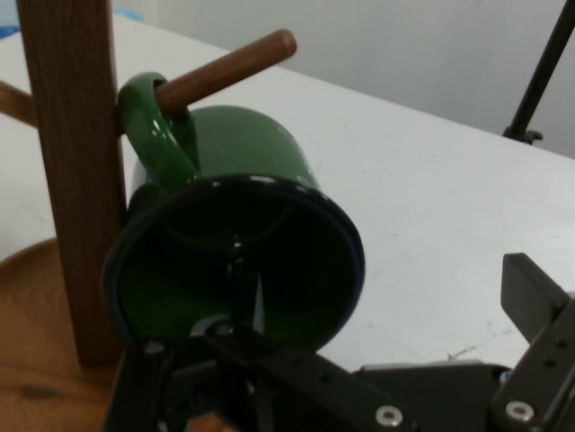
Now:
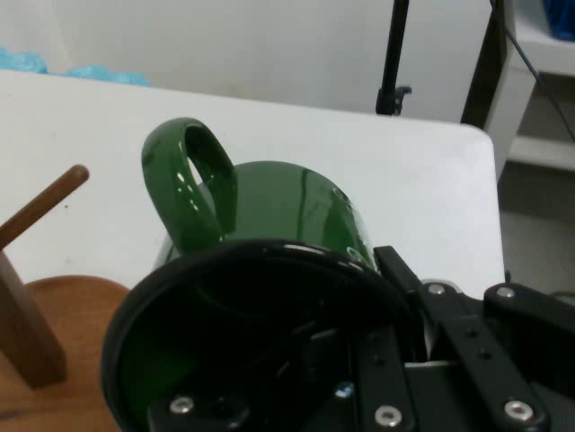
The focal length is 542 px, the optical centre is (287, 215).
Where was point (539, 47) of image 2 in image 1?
out of view
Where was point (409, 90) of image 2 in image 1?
[540, 137]
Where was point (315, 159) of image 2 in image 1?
[454, 175]
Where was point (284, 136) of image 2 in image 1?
[416, 143]
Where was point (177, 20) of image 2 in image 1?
[283, 27]
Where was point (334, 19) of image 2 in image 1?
[451, 57]
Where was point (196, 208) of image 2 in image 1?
moved
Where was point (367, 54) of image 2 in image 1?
[476, 102]
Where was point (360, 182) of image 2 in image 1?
[510, 211]
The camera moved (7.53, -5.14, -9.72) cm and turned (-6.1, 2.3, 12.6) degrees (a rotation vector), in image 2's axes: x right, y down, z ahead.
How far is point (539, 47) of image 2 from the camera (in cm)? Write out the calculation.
Same point in image 1: out of view, so can't triangulate
Depth by eye ~ 89.5 cm
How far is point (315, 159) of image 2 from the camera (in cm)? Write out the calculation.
Same point in image 1: (454, 175)
Lens distortion: small
Without the rotation = (454, 175) rotated by (6.1, -2.3, -12.6) degrees = (414, 84)
Parallax in x = 414 - 315 = 99 px
Pixels from centre = 414 - 287 = 127 px
Depth = (focal length * move right - pixels from centre * move ahead) / parallax = (542 * 7.53 - 127 * (-9.72)) / 99 = (4081.26 - (-1234.44)) / 99 = 5315.7 / 99 = 53.7 cm
